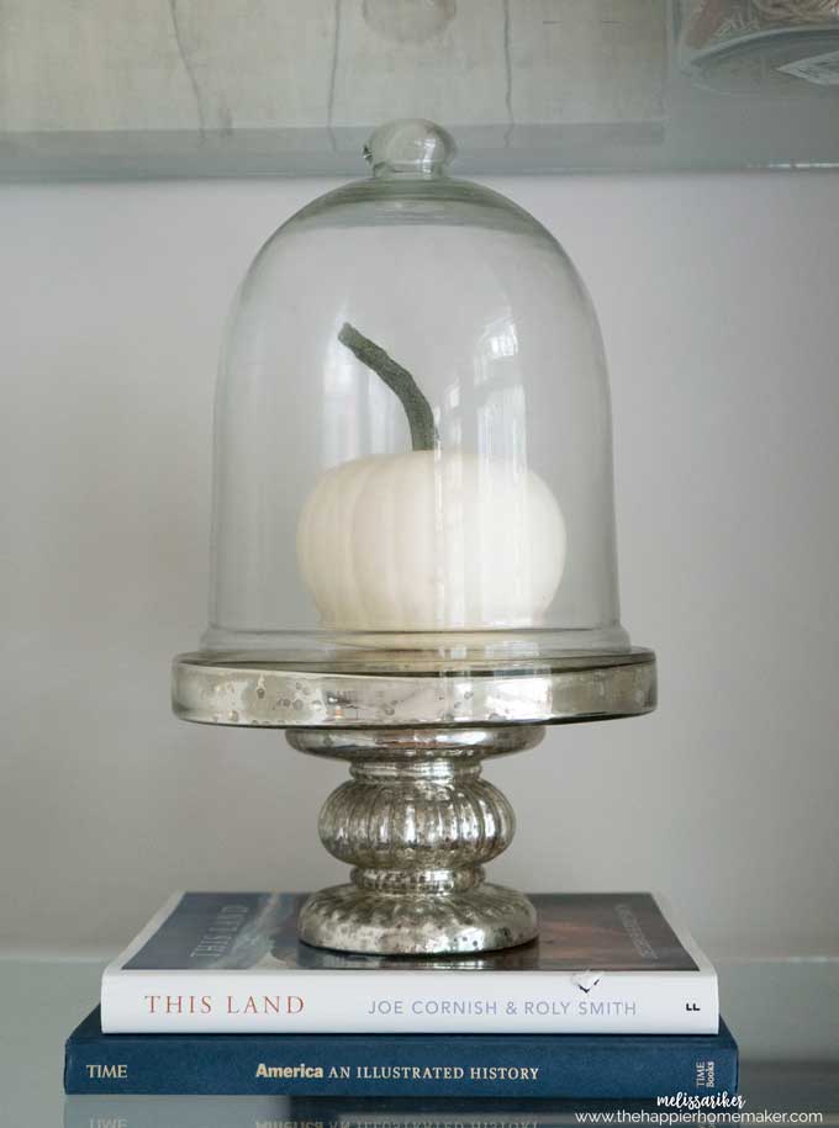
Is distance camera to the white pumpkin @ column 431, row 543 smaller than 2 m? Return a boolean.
True
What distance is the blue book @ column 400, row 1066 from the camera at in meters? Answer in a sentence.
Along the camera's viewing axis, the blue book @ column 400, row 1066 is 0.920 m out.
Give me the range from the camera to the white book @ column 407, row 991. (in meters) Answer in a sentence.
Relative to the camera, the white book @ column 407, row 991 sits at a depth of 0.935 m.
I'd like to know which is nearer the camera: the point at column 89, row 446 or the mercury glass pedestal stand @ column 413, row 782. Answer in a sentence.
Of the mercury glass pedestal stand @ column 413, row 782 and the point at column 89, row 446, the one nearer the lens is the mercury glass pedestal stand @ column 413, row 782.
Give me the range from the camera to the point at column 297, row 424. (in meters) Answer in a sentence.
The distance between the lens and the point at column 297, row 424 is 1.034 m.
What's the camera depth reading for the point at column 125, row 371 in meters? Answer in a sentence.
The point at column 125, row 371 sits 1.230 m from the camera.
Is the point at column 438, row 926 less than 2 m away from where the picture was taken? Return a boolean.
True
